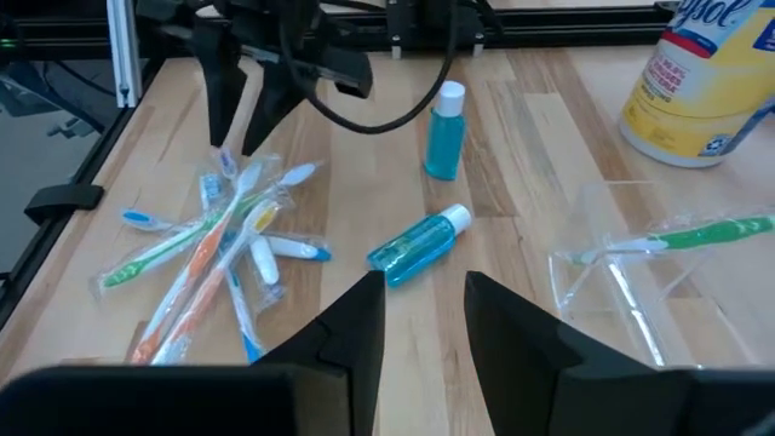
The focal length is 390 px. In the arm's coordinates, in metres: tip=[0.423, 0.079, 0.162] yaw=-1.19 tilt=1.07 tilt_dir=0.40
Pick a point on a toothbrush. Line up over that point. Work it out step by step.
Toothbrush: pixel (730, 230)
Going straight down, the gripper lands at: (410, 432)
Gap right in the image: about 0.177 m
Gap up in the image: about 0.079 m
Image right, in the arm's axes = (cos(yaw), sin(yaw)) = (cos(-1.19), sin(-1.19)) = (0.372, -0.928)
Image up, in the arm's axes = (-sin(yaw), cos(yaw)) = (0.928, 0.372)
Move = gap right * image right + gap up * image up = 0.177 * (0.372, -0.928) + 0.079 * (0.928, 0.372) = (0.139, -0.135) m
Goal = tip + move = (0.423, 0.079) + (0.139, -0.135) = (0.562, -0.056) m
Length of the move = sqrt(0.139^2 + (-0.135)^2) = 0.194 m
Already lined up (within 0.02 m)? 0.194 >= 0.02, so no
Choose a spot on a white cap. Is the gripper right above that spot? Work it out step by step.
White cap: pixel (453, 90)
Going straight down, the gripper lands at: (410, 432)
Gap right in the image: about 0.039 m
Gap up in the image: about 0.226 m
Image right, in the arm's axes = (cos(yaw), sin(yaw)) = (cos(-1.19), sin(-1.19)) = (0.372, -0.928)
Image up, in the arm's axes = (-sin(yaw), cos(yaw)) = (0.928, 0.372)
Move = gap right * image right + gap up * image up = 0.039 * (0.372, -0.928) + 0.226 * (0.928, 0.372) = (0.224, 0.048) m
Goal = tip + move = (0.423, 0.079) + (0.224, 0.048) = (0.647, 0.127) m
Length of the move = sqrt(0.224^2 + 0.048^2) = 0.229 m
Lined up (within 0.02 m)? 0.229 >= 0.02, so no
